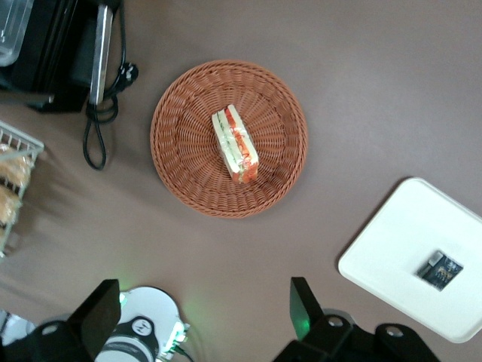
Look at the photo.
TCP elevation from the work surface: 456 mm.
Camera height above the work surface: 599 mm.
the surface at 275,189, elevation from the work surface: 41 mm.
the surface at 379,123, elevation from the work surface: 0 mm.
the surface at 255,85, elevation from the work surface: 26 mm.
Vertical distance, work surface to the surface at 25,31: 130 mm.
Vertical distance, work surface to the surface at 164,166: 54 mm.
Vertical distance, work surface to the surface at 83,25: 80 mm.
